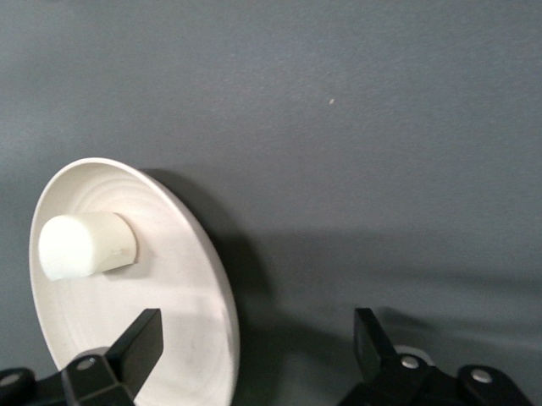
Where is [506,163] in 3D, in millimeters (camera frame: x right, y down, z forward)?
(86, -15, 120)

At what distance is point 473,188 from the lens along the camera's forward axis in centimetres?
12.6

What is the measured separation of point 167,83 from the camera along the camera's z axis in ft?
0.62

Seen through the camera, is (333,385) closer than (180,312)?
Yes

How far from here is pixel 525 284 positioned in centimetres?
12.2

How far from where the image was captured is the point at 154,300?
21.2cm

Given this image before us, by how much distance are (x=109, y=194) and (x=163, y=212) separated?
4.7cm

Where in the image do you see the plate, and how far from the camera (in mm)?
(179, 280), 199 mm

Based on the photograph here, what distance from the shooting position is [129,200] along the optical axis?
0.21 metres

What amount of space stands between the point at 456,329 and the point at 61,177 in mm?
243

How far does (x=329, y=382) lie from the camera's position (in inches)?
6.53

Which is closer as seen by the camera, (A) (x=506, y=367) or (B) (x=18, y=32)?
(A) (x=506, y=367)

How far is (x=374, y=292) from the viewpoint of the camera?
0.489 ft

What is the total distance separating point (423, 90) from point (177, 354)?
201 millimetres

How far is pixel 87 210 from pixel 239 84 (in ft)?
0.47

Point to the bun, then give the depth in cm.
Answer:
(85, 245), 18.8 cm

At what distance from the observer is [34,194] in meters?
0.27

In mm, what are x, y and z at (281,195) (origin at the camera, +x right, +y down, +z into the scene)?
(4, -4, 165)

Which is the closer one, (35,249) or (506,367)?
(506,367)
